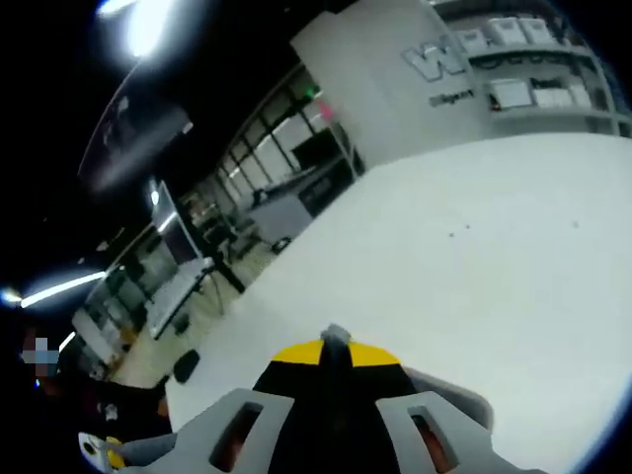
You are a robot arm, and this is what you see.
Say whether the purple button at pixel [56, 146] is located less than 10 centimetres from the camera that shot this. no purple button in this image
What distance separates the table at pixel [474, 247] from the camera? 25.5 centimetres
